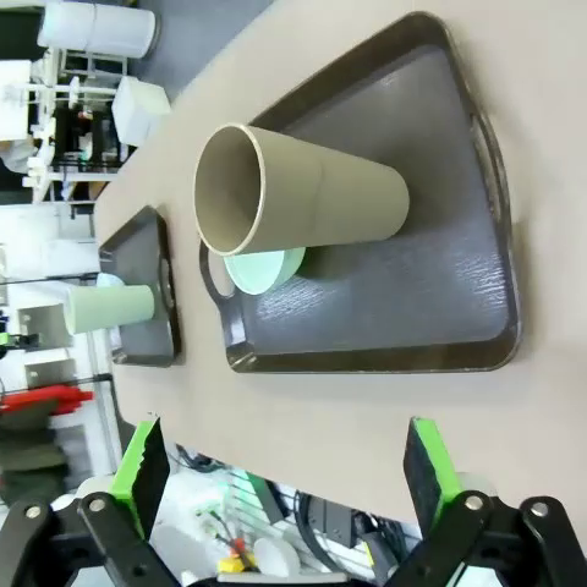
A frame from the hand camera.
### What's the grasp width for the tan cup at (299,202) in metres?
0.073 metres

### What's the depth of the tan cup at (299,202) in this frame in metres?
0.265 metres

